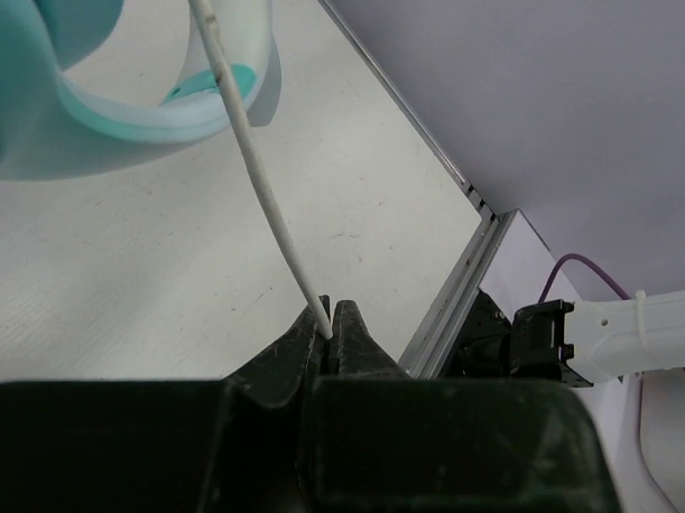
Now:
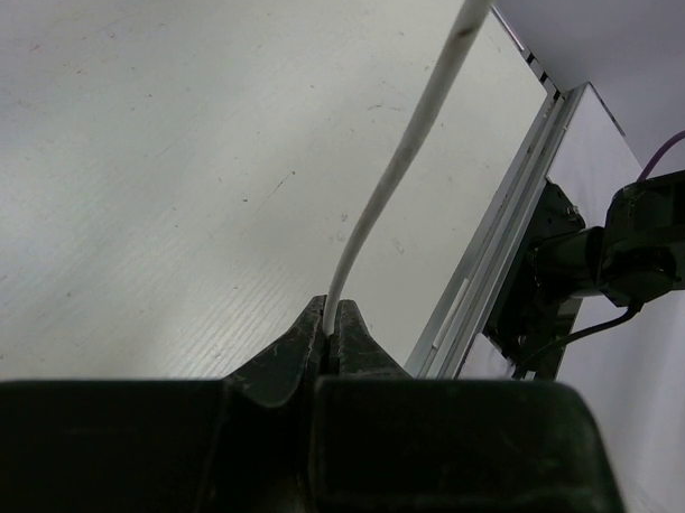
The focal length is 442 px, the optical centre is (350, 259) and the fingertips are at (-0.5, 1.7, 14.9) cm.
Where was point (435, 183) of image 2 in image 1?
[383, 293]
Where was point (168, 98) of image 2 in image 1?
[184, 234]
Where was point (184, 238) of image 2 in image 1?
[186, 337]
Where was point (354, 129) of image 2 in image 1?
[320, 253]
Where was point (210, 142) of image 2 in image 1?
[211, 266]
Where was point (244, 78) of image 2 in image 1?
[240, 218]
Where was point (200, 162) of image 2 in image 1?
[202, 281]
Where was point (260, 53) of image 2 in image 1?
[253, 198]
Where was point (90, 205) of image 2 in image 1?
[123, 313]
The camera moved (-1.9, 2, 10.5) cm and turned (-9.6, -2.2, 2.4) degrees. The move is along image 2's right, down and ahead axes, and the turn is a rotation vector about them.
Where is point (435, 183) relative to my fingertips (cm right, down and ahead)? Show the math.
In image 1: (383, 293)
Lens distortion: small
Without the rotation = (383, 293) rotated by (9.6, 2.2, -2.4) degrees = (400, 217)
Parallax in x = 400 - 435 = -35 px
Pixels from centre = 400 - 350 = 50 px
Depth = (focal length * move right - pixels from centre * move ahead) / parallax = (442 * (-1.9) - 50 * 10.5) / (-35) = (-839.8 - 525) / (-35) = -1364.8 / (-35) = 39.0 cm
Right of the camera = (x - centre x) * depth / focal length = (435 - 350) * 39.0 / 442 = 7.5 cm
Down from the camera = (y - centre y) * depth / focal length = (183 - 259) * 39.0 / 442 = -6.7 cm
Offset = (right, down, depth) - fingertips = (7.5, -6.7, 39.0) - (-0.5, 1.7, 14.9) = (8.0, -8.4, 24.1) cm
Between the fingers? no
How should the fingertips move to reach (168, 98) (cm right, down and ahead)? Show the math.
In image 1: (184, 234)
Lens distortion: small
Without the rotation = (184, 234) rotated by (9.6, 2.2, -2.4) degrees = (197, 166)
Parallax in y = 166 - 98 = 68 px
Pixels from centre = 166 - 259 = -93 px
Depth = (focal length * move down - pixels from centre * move ahead) / parallax = (442 * 2 - (-93) * 10.5) / 68 = (884 - (-976.5)) / 68 = 1860.5 / 68 = 27.4 cm
Right of the camera ≈ -11.4 cm
Down from the camera ≈ -10.1 cm
Offset = (right, down, depth) - fingertips = (-11.4, -10.1, 27.4) - (-0.5, 1.7, 14.9) = (-10.9, -11.8, 12.5) cm
Between the fingers? no
